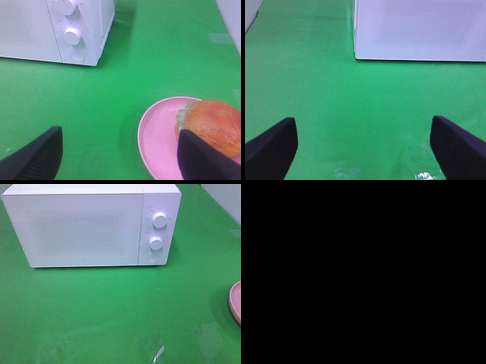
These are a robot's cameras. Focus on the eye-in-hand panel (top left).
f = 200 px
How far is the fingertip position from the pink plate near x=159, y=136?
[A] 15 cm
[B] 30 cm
B
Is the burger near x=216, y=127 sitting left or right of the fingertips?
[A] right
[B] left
A
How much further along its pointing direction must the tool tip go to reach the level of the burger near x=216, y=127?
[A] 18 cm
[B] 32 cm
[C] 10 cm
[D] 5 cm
A
